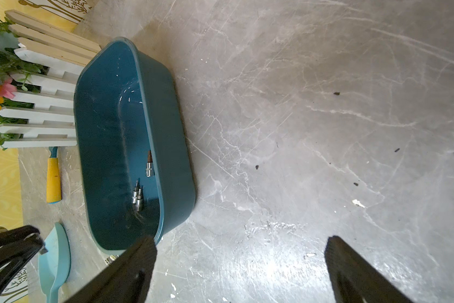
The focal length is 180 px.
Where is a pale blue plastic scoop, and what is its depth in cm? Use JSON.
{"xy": [58, 271], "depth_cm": 41.4}
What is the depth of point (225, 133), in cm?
23.2
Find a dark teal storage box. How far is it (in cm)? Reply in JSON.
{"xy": [127, 115], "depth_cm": 32.1}
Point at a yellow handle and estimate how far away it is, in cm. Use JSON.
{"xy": [53, 171], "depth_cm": 44.7}
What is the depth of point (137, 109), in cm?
30.9
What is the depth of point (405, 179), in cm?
15.0
